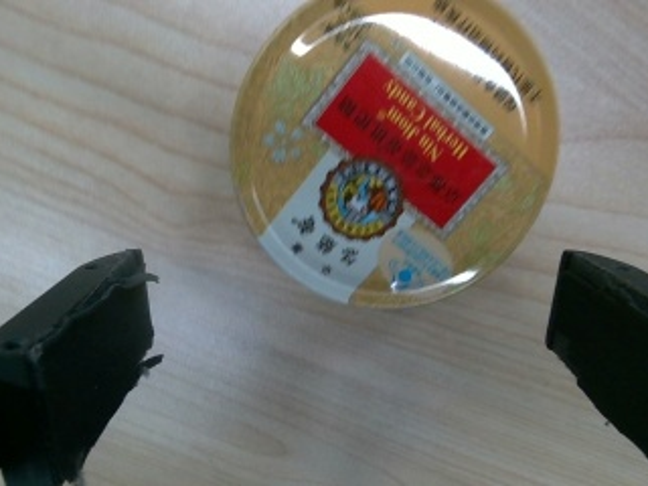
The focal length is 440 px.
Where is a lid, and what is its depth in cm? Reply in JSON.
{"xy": [395, 136], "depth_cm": 9.1}
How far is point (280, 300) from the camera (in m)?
0.126
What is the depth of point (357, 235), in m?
0.096
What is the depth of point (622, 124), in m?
0.116
